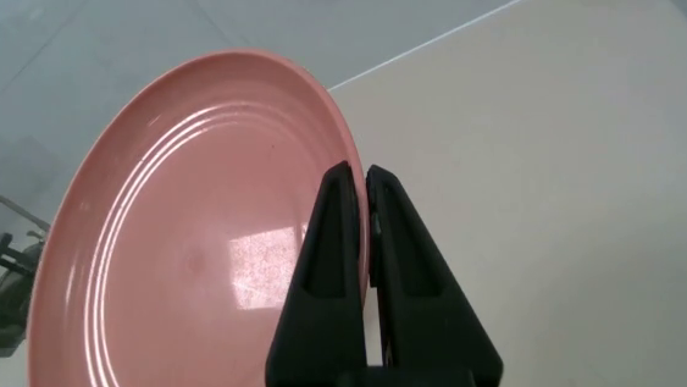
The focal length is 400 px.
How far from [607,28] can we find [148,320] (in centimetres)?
51.2

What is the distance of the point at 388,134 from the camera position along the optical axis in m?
0.54

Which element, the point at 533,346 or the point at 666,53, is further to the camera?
the point at 666,53

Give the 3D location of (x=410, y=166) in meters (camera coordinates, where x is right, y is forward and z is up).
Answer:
(0.079, 0.475, 0.032)

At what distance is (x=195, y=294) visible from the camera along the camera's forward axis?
0.506ft

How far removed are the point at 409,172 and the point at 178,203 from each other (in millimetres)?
337

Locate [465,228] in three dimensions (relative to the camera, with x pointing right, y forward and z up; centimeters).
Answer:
(11.3, 37.4, -3.3)

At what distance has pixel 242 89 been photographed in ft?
0.53

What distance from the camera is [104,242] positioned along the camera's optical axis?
6.88 inches

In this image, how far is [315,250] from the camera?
0.09 metres

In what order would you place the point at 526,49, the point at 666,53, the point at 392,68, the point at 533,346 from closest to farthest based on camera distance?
the point at 533,346
the point at 666,53
the point at 526,49
the point at 392,68

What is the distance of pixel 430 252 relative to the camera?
0.09 m

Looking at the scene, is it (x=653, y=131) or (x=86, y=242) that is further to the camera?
(x=653, y=131)

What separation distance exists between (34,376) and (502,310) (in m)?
0.29

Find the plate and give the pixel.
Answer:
[189,272]

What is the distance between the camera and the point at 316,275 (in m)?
0.09

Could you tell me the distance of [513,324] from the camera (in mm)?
296

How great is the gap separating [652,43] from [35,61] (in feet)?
3.47
